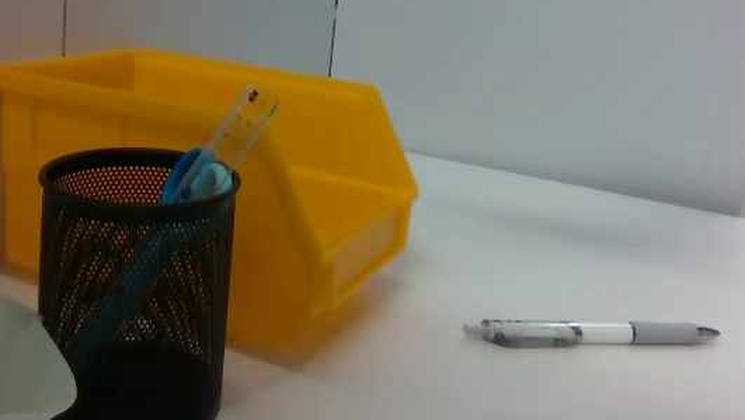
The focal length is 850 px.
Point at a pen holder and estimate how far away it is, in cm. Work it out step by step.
Location: (139, 284)
Edge pixels: (40, 288), (228, 292)
Size in the image = √((228 − 40)² + (292 − 288)²) = 188 px
Real size ≈ 7.5 cm
Depth = focal length × real size ÷ size in the image = 850 × 7.5 ÷ 188 = 33.9 cm
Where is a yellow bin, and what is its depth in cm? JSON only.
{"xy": [314, 179], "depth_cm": 53.5}
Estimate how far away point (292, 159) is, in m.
0.543
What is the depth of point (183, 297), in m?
0.337
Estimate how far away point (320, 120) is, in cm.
53.1
